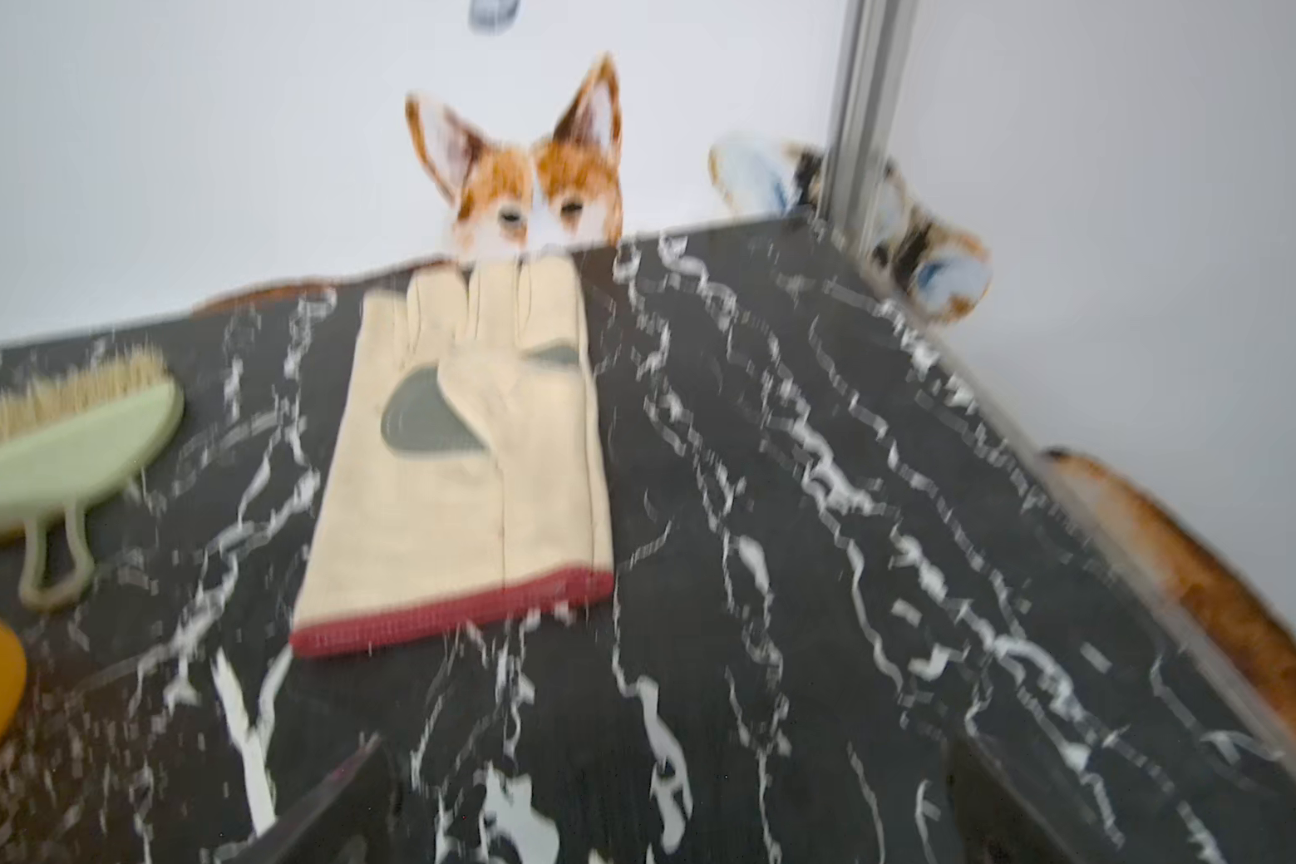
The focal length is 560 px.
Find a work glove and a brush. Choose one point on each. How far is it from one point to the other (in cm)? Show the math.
Work glove: at (463, 479), depth ≈ 27.2 cm
Brush: at (49, 471), depth ≈ 28.5 cm
Gap in the image plane ≈ 21.7 cm
Depth gap = 28.5 - 27.2 = 1.3 cm
Distance = √(gap in the image plane² + depth gap²) = √(21.7² + 1.3²) = 21.7 cm
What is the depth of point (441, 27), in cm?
34.9
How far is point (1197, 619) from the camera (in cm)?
25.7
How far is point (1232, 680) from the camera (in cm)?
21.4
